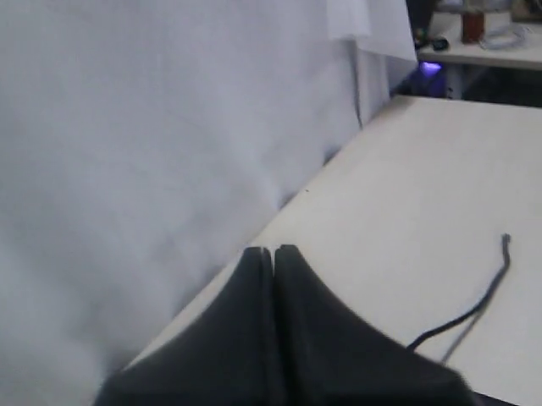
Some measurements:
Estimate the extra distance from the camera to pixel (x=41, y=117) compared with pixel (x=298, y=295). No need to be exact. 39 centimeters.
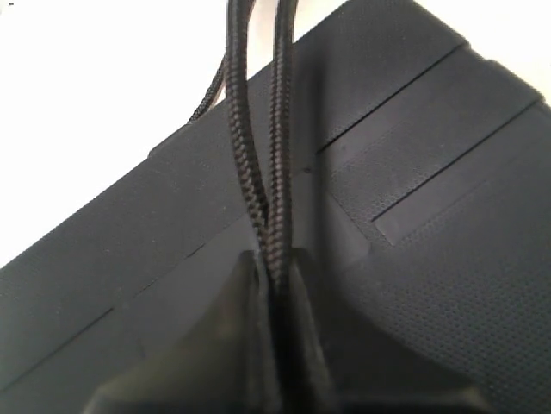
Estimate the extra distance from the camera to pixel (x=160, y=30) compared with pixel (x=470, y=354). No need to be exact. 23 centimeters.
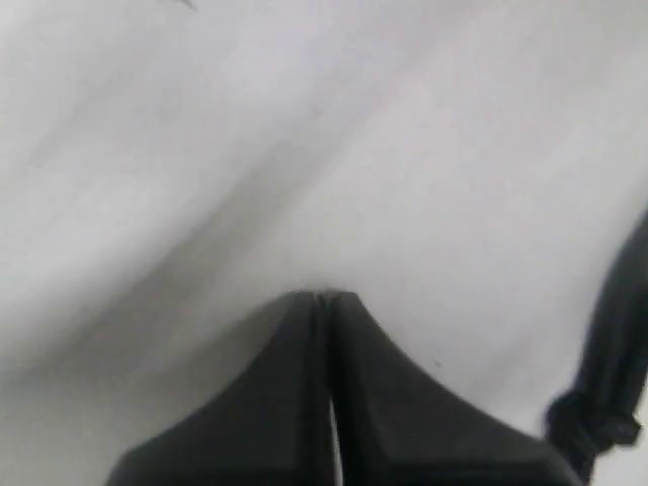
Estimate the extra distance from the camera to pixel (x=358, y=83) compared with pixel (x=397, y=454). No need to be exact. 5 centimeters.
